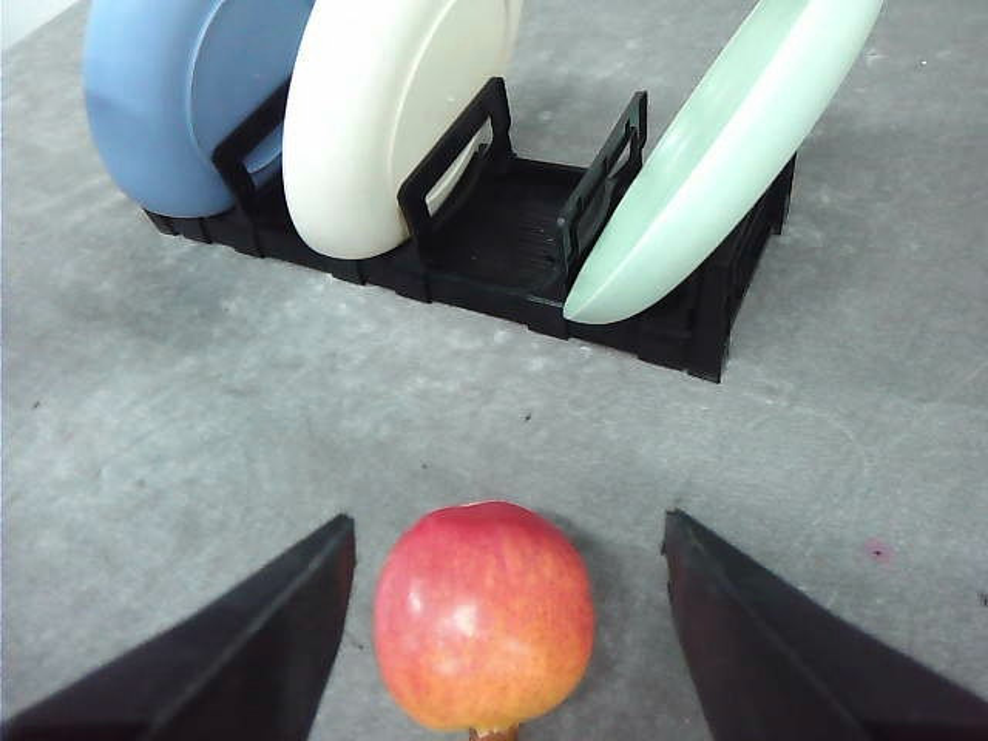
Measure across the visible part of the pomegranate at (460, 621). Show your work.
Physical span ~ 7.5 cm
Endpoints: (374, 621), (593, 621)
Apparent span = 593 - 374 = 219 px
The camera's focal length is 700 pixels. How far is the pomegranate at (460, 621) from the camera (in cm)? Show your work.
Distance from the camera = focal length * physical span / apparent span = 700 * 7.5 / 219 = 24.0 cm
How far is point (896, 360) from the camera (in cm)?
32.5
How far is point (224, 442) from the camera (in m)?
0.37
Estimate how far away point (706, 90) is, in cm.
32.3
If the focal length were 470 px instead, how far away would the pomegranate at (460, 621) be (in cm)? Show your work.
Distance from the camera = focal length * physical span / apparent span = 470 * 7.5 / 219 = 16.1 cm
